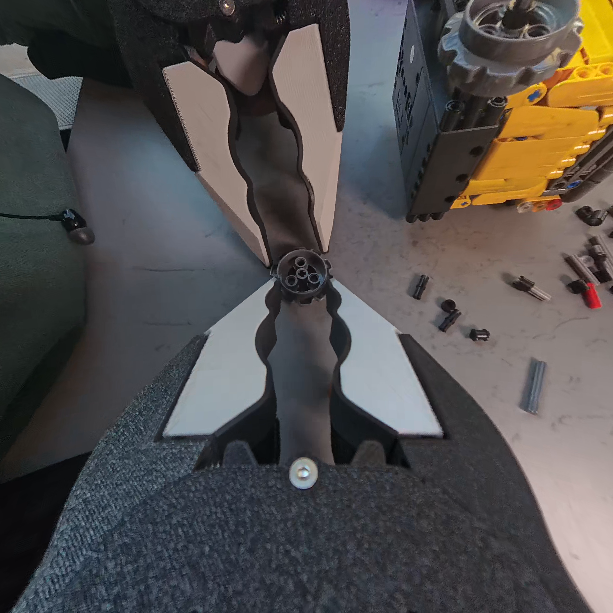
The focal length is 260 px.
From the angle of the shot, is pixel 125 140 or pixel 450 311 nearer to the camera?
pixel 450 311

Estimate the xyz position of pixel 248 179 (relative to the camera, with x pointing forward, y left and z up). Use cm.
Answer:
(14.0, 3.2, 6.9)

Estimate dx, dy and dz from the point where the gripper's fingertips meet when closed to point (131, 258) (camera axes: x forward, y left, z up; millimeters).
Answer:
(24, 121, 18)

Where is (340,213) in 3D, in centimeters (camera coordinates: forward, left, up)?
(18.3, -2.4, 6.6)

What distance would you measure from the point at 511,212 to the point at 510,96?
100mm

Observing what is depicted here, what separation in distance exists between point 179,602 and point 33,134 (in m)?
0.27

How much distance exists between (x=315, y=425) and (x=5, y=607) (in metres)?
0.15

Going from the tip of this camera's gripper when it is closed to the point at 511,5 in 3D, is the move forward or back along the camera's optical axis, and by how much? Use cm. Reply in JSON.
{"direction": "back", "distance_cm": 7.6}

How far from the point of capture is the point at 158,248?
0.18 meters

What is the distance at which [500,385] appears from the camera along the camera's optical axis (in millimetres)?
151

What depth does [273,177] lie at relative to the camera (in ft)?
0.63

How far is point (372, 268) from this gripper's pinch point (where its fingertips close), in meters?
0.05

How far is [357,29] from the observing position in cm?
22.9

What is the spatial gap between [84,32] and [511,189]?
325mm

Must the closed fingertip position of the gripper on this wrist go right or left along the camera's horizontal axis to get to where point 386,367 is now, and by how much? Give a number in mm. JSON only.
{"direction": "right", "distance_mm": 25}

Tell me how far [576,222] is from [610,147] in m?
0.07

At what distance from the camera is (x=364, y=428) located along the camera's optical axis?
6.8cm

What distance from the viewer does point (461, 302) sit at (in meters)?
0.16

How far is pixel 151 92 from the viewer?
0.376ft

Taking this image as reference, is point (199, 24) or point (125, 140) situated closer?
point (199, 24)

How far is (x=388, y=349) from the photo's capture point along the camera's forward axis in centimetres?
8.7

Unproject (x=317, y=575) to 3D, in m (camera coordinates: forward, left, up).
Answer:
(0.040, -0.002, -0.041)

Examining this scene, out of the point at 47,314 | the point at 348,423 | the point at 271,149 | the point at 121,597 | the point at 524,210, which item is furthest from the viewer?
the point at 271,149

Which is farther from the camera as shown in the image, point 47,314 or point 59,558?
point 47,314

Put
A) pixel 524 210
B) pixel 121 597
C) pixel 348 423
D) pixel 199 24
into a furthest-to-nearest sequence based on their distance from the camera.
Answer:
1. pixel 524 210
2. pixel 199 24
3. pixel 348 423
4. pixel 121 597

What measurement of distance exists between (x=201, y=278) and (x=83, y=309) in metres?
0.08

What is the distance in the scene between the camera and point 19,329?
0.419ft
